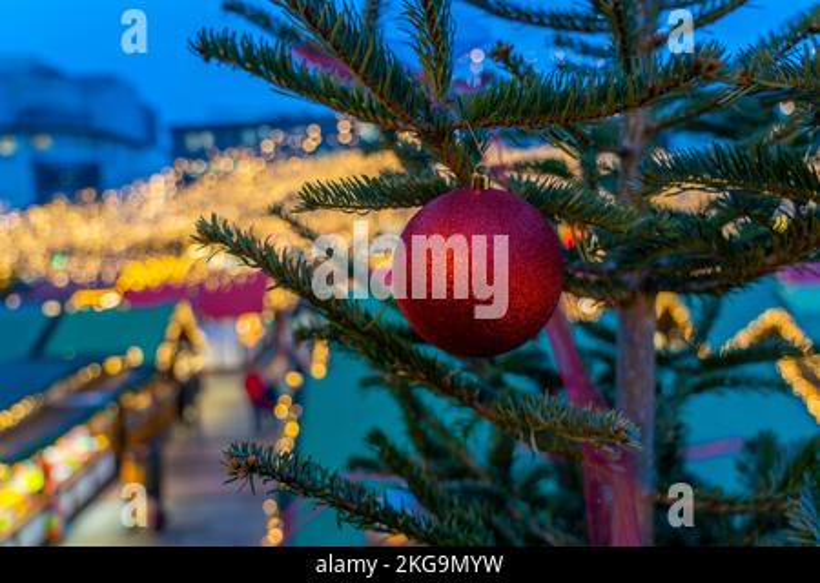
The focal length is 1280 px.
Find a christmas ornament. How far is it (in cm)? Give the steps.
Location: (478, 272)
Edges: (425, 339), (529, 204)
Span in the image = sqrt((529 - 425)**2 + (339 - 204)**2) = 170 px
Actual span ~ 9.6 cm
Depth = focal length * actual span / span in the image = 1280 * 9.6 / 170 = 72.3 cm
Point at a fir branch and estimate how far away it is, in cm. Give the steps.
Location: (343, 496)
Edges: (226, 452), (491, 543)
Span in the image = sqrt((491 - 226)**2 + (543 - 452)**2) = 280 px
Actual span ~ 18.4 cm
Depth = focal length * actual span / span in the image = 1280 * 18.4 / 280 = 84.1 cm
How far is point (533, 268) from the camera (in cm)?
72.7
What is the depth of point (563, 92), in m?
0.695
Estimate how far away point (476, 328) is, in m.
0.734
